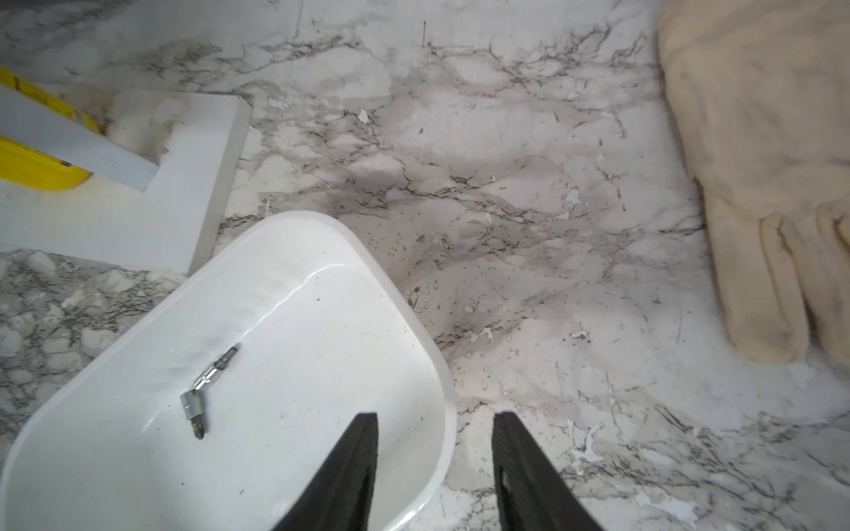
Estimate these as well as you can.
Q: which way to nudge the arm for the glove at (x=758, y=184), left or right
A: Right.
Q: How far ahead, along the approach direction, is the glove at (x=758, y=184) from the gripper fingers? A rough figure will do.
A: 13 cm.
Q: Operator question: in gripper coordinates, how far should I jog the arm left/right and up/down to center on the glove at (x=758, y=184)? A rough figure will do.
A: Right: 21 cm, up: 5 cm.
